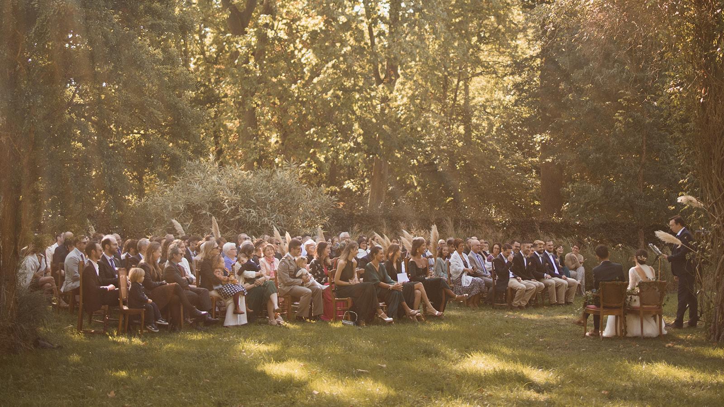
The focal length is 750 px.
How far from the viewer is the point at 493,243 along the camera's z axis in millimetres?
22703

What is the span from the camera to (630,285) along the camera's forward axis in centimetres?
1080

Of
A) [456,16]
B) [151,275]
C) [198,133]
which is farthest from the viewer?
[456,16]

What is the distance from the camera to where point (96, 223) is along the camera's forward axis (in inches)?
915

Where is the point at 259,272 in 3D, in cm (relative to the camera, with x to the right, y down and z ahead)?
(-168, 113, 1236)

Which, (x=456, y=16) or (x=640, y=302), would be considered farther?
(x=456, y=16)

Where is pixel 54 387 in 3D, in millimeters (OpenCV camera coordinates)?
(-2950, 1769, 7215)

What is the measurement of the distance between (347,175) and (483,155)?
23.2 feet

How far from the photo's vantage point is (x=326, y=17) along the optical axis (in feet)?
88.8

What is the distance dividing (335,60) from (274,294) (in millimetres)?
15505

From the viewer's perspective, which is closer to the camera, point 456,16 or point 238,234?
point 238,234

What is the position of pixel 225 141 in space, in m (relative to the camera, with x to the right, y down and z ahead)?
(-5.38, -2.44, 29.66)

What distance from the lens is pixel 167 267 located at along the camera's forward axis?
11.1 m

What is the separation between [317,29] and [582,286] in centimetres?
1417

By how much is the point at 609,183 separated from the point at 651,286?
50.7 feet

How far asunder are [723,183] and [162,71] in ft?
34.2

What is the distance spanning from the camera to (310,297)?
41.0 ft

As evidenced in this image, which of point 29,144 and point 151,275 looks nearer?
point 29,144

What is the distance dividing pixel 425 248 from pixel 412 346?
15.2 feet

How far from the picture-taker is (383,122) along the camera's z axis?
1096 inches

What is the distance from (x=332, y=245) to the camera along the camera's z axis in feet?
59.7

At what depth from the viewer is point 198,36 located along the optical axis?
29609 mm

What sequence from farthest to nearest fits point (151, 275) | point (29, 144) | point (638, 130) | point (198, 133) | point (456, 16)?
point (456, 16), point (638, 130), point (198, 133), point (151, 275), point (29, 144)
